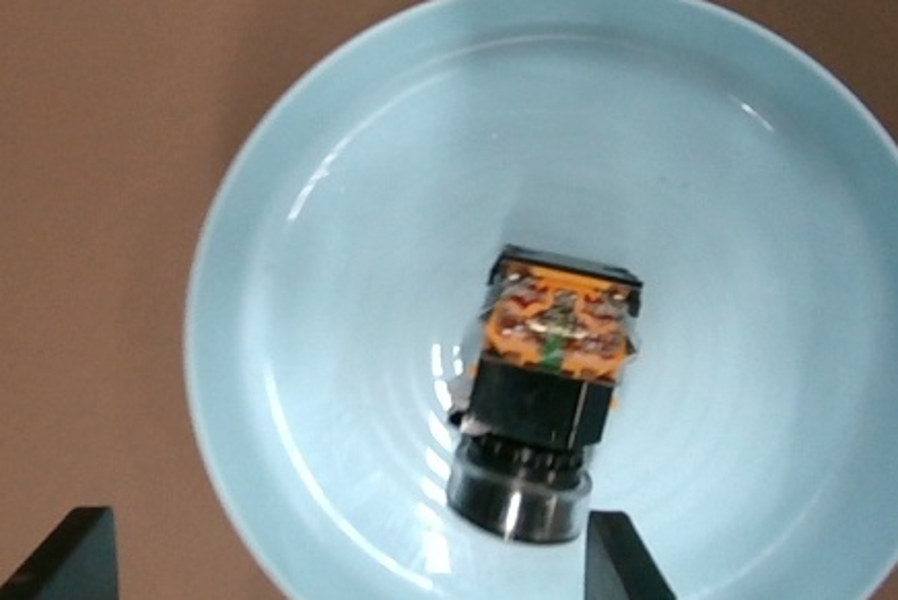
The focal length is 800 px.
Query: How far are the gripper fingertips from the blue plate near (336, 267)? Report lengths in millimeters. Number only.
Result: 74
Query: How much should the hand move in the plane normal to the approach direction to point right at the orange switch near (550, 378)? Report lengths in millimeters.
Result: right by 44, then up by 33
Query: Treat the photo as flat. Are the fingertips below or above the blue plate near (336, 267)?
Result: below
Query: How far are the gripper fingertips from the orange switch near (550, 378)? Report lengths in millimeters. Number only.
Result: 57
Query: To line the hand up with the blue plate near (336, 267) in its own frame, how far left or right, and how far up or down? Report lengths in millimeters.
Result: left by 7, then up by 54
